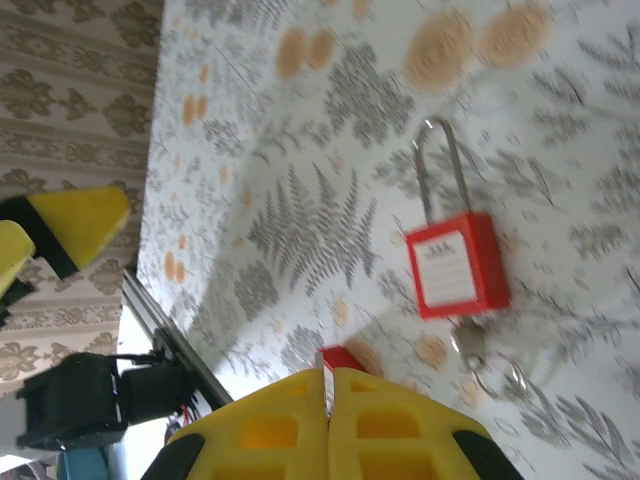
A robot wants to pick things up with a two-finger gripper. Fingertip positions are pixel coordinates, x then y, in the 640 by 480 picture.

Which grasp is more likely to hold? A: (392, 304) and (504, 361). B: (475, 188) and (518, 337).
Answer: B

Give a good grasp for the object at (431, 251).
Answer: [[396, 264], [541, 226]]

